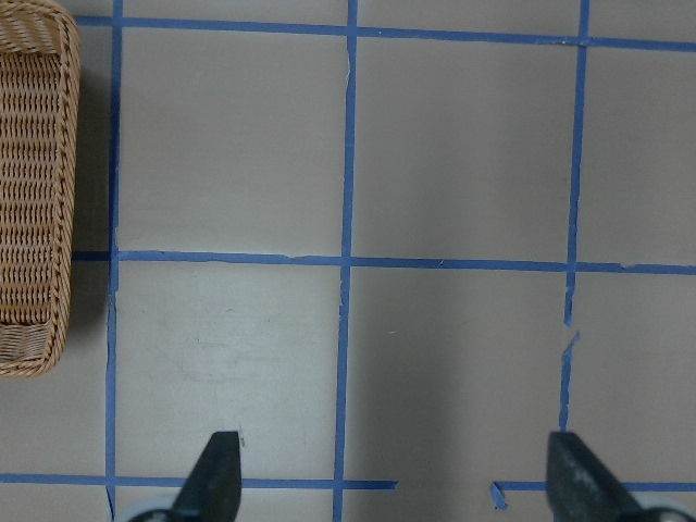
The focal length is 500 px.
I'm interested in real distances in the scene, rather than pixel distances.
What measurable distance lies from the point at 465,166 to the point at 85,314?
0.424 metres

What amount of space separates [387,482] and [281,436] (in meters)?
0.124

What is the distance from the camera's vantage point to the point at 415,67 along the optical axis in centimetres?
52.5

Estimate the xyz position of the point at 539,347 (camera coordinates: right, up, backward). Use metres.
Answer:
(0.202, -0.090, -0.540)

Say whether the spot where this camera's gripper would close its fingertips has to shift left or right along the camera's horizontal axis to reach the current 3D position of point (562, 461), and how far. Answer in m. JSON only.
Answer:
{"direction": "right", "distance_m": 0.044}

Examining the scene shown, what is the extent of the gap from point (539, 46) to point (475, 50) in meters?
0.068

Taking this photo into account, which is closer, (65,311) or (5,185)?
(65,311)

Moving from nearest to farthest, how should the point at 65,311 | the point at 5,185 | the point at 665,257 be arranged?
the point at 65,311 < the point at 5,185 < the point at 665,257

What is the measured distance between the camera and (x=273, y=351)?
0.529 m

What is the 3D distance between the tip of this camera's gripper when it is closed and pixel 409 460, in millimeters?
411

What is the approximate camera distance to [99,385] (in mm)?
524

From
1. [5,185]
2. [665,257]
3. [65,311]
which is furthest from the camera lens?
[665,257]

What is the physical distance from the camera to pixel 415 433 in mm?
538

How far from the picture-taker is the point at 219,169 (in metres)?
0.521

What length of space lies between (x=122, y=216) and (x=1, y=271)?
0.130m

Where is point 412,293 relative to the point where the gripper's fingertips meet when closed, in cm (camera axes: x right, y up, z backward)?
(5.3, 2.6, -37.2)

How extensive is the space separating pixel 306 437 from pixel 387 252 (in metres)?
0.214

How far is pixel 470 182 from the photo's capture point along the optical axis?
0.531 m

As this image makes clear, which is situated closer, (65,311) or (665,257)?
(65,311)

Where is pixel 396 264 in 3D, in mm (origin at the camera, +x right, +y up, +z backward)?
(48, -2, -531)

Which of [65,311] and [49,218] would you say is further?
[49,218]

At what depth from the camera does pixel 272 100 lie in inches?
20.50

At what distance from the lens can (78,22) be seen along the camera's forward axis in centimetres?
51.0

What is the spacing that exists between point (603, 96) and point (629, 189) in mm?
103

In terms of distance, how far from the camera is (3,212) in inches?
19.87

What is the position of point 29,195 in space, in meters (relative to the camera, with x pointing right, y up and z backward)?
(-0.324, 0.068, -0.507)

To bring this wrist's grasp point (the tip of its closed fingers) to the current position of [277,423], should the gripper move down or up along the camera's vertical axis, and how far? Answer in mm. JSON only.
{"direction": "down", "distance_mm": 112}
